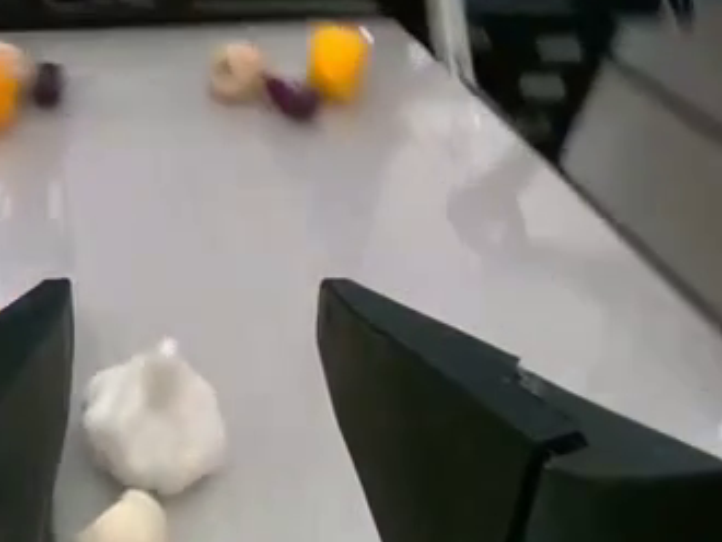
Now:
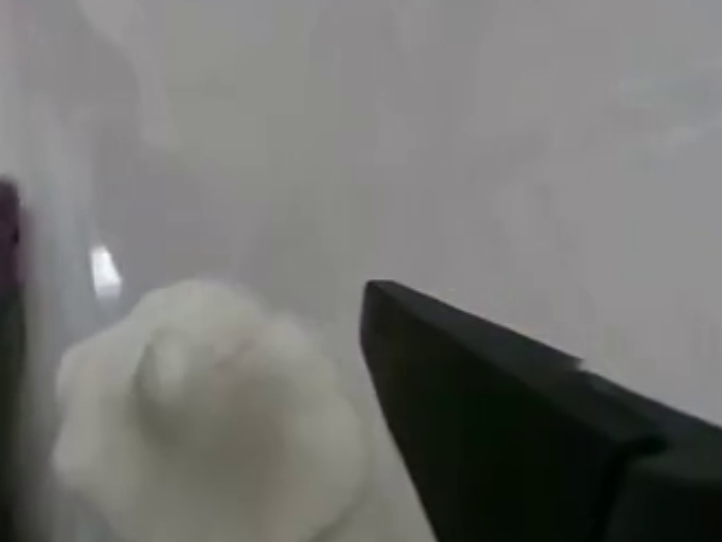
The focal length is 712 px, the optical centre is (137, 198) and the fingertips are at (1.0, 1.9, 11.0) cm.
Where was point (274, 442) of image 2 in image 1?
[184, 421]
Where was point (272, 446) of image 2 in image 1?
[187, 423]
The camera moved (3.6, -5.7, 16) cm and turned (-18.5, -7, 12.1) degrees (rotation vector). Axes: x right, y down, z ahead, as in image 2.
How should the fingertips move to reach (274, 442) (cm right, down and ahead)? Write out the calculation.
Match in image 1: (184, 421)
Lens distortion: small
With the camera's turn undone = (184, 421) rotated by (18.5, 7, -12.1) degrees = (290, 164)
Shift in y = 164 - 442 = -278 px
Pixels from centre = 164 - 198 = -34 px
Depth = (focal length · move down - pixels from centre · move ahead) / shift = (712 · (-5.7) - (-34) · 16) / (-278) = (-4058.4 - (-544)) / (-278) = -3514.4 / (-278) = 12.6 cm
Right of the camera = (x - centre x) · depth / focal length = (274 - 137) · 12.6 / 712 = 2.4 cm
Down from the camera = (y - centre y) · depth / focal length = (442 - 198) · 12.6 / 712 = 4.3 cm
Offset = (right, down, depth) - fingertips = (2.4, 4.3, 12.6) - (1.0, 1.9, 11.0) = (1.4, 2.4, 1.6) cm
Between the fingers? no
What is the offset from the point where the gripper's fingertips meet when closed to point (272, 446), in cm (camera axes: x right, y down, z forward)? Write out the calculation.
Match in image 1: (187, 423)
Lens distortion: small
With the camera's turn undone = (187, 423) rotated by (18.5, 7, -12.1) degrees = (293, 165)
Shift in y = 165 - 446 = -281 px
Pixels from centre = 165 - 198 = -33 px
Depth = (focal length · move down - pixels from centre · move ahead) / shift = (712 · (-5.7) - (-33) · 16) / (-281) = (-4058.4 - (-528)) / (-281) = -3530.4 / (-281) = 12.6 cm
Right of the camera = (x - centre x) · depth / focal length = (272 - 137) · 12.6 / 712 = 2.4 cm
Down from the camera = (y - centre y) · depth / focal length = (446 - 198) · 12.6 / 712 = 4.4 cm
Offset = (right, down, depth) - fingertips = (2.4, 4.4, 12.6) - (1.0, 1.9, 11.0) = (1.4, 2.5, 1.6) cm
Between the fingers? no
